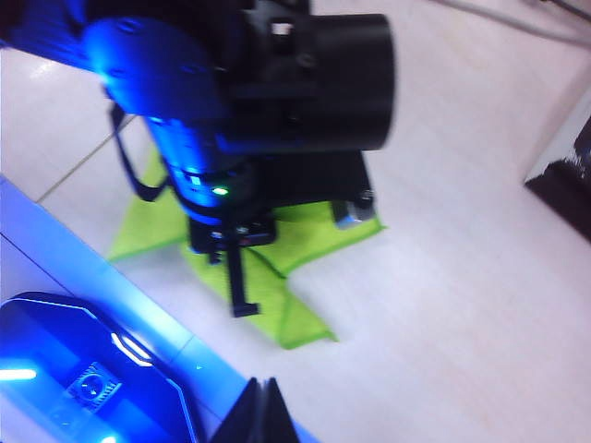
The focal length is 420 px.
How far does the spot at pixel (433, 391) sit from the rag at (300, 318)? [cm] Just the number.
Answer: 13.6
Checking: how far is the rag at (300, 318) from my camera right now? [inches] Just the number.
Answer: 14.1
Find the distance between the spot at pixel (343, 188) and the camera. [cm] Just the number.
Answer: 26.7
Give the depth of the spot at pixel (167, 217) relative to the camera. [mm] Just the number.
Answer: 355
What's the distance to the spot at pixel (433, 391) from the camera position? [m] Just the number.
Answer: 0.372
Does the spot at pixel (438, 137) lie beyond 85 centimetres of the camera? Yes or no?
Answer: No.
